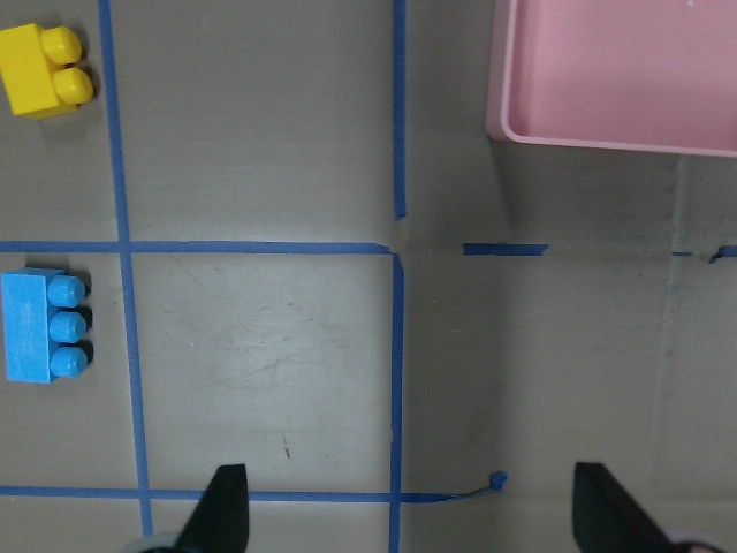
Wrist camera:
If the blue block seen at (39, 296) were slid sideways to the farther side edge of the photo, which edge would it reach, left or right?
right
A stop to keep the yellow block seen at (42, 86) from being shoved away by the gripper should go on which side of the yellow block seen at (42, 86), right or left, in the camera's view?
left
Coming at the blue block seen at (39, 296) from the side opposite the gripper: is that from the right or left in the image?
left
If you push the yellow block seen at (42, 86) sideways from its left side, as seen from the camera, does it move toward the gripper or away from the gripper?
toward the gripper
